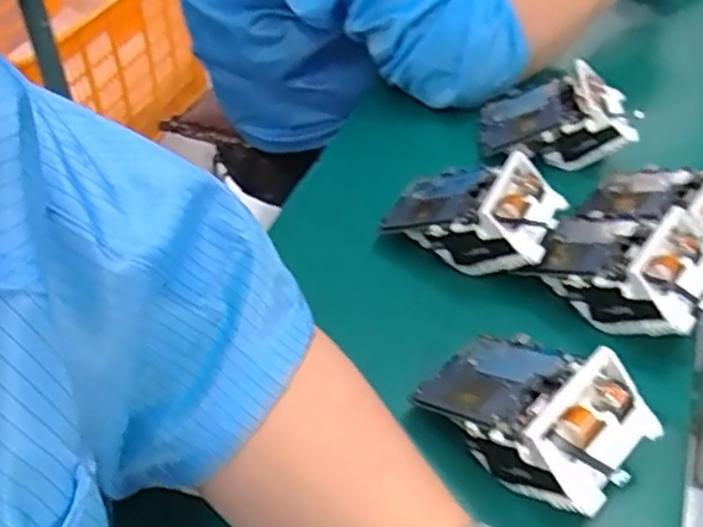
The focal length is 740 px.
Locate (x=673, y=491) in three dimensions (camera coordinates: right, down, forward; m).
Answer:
(0.175, 0.124, 0.401)

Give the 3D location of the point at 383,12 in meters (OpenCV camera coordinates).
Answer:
(0.026, -0.209, 0.616)

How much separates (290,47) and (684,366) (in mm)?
546

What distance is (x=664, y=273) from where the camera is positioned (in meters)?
0.45

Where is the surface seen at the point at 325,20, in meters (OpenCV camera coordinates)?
(-0.024, -0.225, 0.684)

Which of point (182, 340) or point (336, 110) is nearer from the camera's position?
point (182, 340)

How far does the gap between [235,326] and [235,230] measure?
0.04 m

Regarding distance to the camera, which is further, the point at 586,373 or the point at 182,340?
the point at 586,373

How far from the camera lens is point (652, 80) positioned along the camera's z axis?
0.76 metres

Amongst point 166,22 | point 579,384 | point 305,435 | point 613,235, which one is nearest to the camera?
point 305,435

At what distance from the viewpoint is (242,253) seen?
0.31 meters

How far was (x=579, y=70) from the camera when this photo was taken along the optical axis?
603mm

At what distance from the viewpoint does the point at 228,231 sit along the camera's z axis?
0.31 metres

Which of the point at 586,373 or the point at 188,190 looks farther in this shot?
the point at 586,373

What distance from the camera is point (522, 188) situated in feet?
1.69

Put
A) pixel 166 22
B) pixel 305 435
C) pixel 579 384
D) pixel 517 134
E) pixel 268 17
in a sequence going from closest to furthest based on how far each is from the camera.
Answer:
pixel 305 435, pixel 579 384, pixel 517 134, pixel 268 17, pixel 166 22

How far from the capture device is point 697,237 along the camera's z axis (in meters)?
0.47

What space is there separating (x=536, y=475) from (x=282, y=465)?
0.454 ft

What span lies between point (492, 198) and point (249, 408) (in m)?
0.27

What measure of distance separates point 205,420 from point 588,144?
0.40 m

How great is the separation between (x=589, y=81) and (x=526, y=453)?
0.35 metres

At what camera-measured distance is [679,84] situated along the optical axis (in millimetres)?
735

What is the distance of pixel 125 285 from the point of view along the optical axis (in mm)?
264
